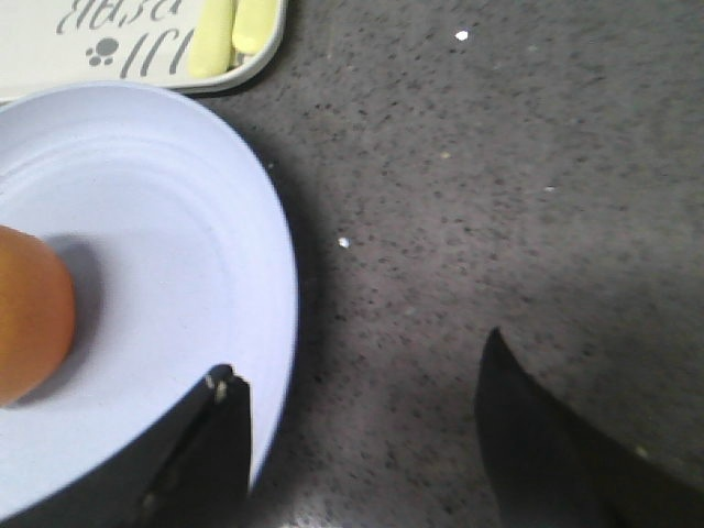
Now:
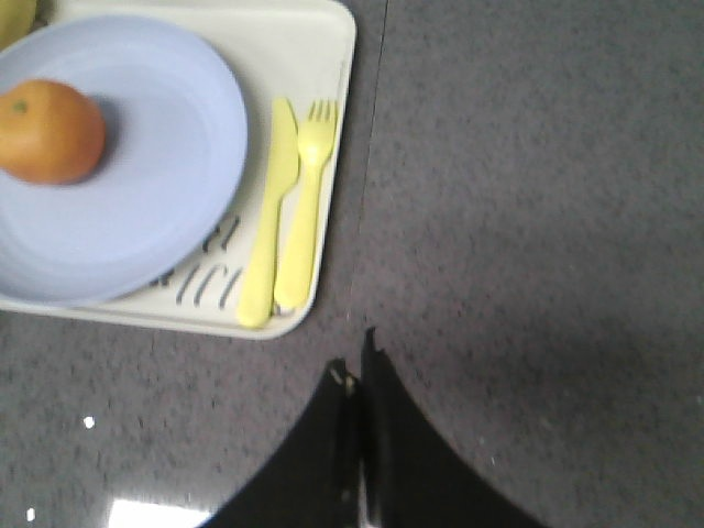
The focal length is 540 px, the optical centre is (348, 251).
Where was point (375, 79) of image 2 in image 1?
out of view
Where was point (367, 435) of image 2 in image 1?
on the gripper
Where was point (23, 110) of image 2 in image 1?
out of view
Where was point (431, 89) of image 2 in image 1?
out of view
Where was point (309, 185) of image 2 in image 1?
out of view
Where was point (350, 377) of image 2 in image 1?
on the gripper
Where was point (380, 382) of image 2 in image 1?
on the gripper
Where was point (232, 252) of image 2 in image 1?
[186, 9]
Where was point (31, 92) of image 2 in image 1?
out of view
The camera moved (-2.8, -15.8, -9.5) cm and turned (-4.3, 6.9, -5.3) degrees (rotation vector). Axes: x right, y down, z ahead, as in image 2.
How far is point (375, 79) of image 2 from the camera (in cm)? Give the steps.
Match in image 1: out of view, so can't triangulate
Depth ≈ 39.6 cm
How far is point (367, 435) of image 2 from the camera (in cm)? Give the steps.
Match in image 1: it moves with the camera, so can't triangulate
Depth ≈ 9.4 cm
